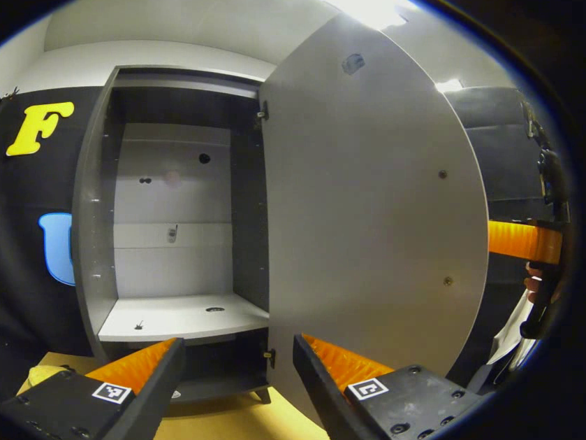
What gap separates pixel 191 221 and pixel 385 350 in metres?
0.589

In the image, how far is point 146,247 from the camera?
516 mm

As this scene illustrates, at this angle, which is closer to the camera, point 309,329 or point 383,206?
point 383,206

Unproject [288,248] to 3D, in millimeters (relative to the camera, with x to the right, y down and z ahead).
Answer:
(-6, 56, 383)

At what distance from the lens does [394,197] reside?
0.227m

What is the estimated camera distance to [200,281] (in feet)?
1.957

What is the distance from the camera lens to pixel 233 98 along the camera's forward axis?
0.452 m

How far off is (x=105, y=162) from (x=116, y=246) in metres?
0.277

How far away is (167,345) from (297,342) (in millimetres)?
85

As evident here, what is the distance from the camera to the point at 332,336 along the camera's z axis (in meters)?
0.278

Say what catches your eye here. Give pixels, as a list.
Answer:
- yellow table (237, 427)

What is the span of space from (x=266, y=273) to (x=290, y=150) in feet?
0.954

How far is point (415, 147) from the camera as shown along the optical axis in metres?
0.198

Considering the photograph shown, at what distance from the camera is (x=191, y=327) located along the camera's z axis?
1.106 ft

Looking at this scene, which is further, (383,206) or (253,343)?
(253,343)

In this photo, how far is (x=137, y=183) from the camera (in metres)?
0.512

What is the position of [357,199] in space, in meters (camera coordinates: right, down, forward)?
(0.081, -0.030, 0.270)
